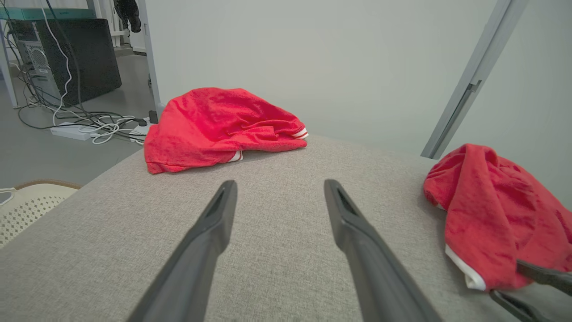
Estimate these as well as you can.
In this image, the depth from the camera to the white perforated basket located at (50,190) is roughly 575 millimeters.
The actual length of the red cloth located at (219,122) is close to 225 millimeters.
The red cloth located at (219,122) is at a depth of 358 millimeters.
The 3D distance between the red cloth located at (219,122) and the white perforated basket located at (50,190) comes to 598 millimeters.
